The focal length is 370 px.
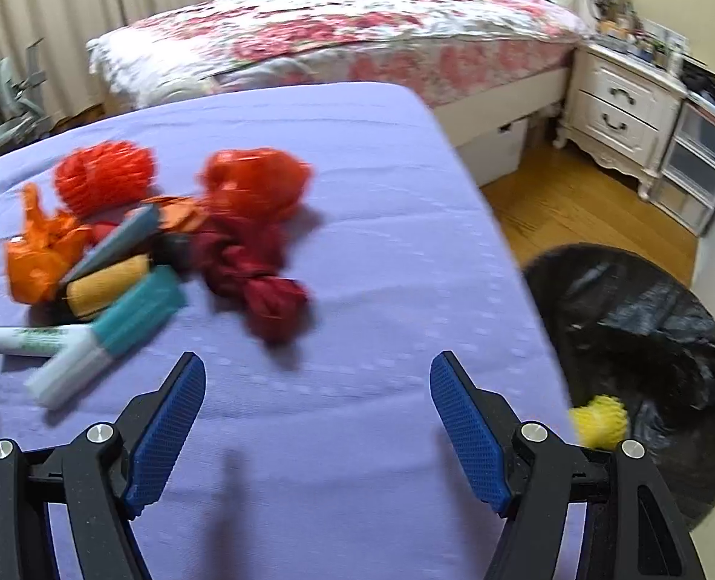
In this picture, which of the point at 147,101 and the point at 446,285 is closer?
the point at 446,285

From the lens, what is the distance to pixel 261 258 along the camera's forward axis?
172 millimetres

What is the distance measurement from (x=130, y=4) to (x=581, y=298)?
9.504 ft

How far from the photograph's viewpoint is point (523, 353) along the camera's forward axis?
0.15 metres

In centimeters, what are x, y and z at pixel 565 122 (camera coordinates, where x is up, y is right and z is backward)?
(74.1, 98.7, -140.3)

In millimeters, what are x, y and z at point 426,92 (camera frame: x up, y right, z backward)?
(466, 176, -793)

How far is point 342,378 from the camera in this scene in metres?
0.15

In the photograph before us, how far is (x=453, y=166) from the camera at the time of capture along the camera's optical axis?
0.25 meters

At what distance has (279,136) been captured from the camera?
0.28 metres

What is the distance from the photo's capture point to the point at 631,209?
48.90 inches

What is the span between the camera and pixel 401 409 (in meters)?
0.14

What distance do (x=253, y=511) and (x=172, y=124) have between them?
0.35 m

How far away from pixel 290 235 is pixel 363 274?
5.0 cm

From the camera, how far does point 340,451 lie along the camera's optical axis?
0.13m

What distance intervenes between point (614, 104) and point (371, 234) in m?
1.63

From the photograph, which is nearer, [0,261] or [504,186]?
[0,261]

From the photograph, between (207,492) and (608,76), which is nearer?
(207,492)
